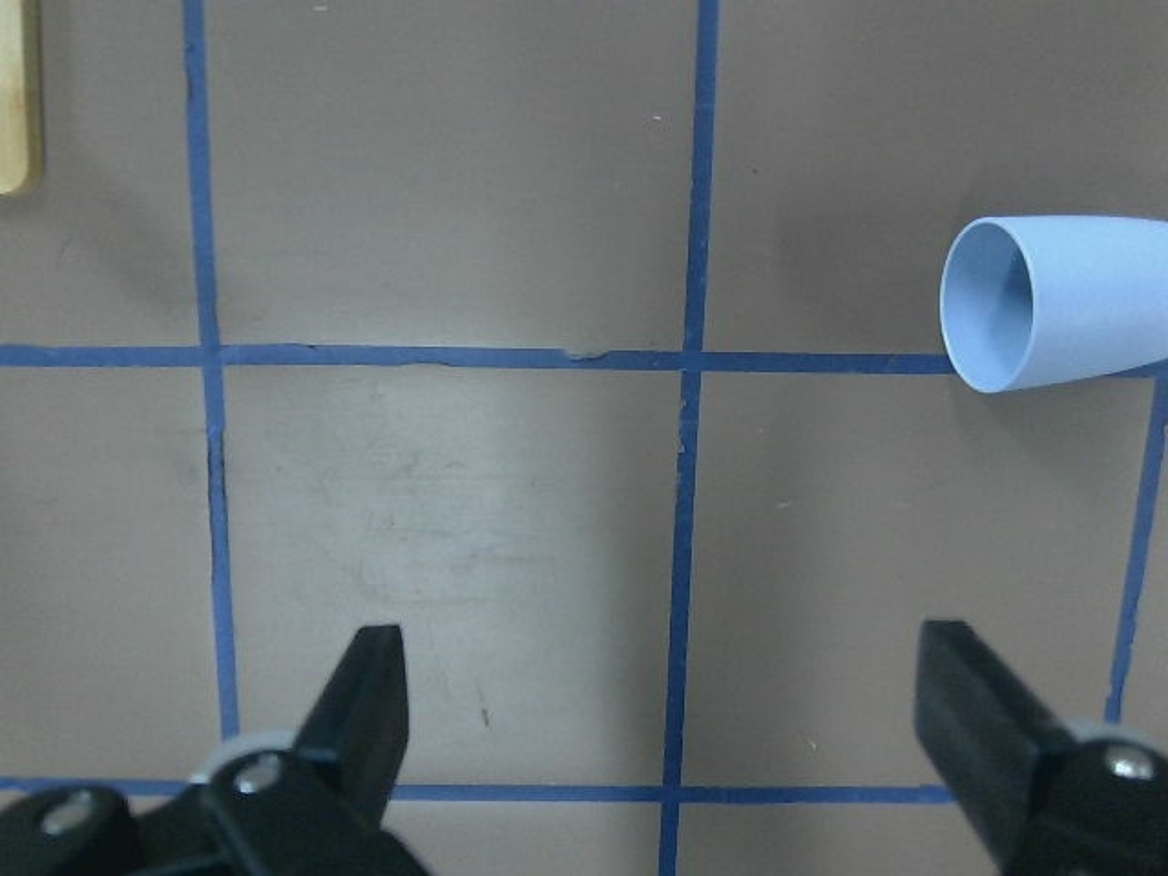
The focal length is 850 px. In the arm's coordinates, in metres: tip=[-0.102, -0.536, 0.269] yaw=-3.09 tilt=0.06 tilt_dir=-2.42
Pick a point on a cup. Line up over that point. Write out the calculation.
Cup: pixel (1052, 300)
Spot straight below the gripper: (607, 421)
Gap right in the picture ≈ 0.178 m
Gap up in the picture ≈ 0.057 m
Picture right, in the arm's axes = (cos(yaw), sin(yaw)) = (cos(-3.09), sin(-3.09)) = (-0.999, -0.052)
Picture up, in the arm's axes = (-sin(yaw), cos(yaw)) = (0.052, -0.999)
Move = gap right * picture right + gap up * picture up = 0.178 * (-0.999, -0.052) + 0.057 * (0.052, -0.999) = (-0.175, -0.066) m
Goal = tip + move = (-0.102, -0.536) + (-0.175, -0.066) = (-0.277, -0.602) m
Distance to move = sqrt((-0.175)^2 + (-0.066)^2) = 0.187 m
Lined up to begin with (within 0.02 m)? 0.187 >= 0.02, so no
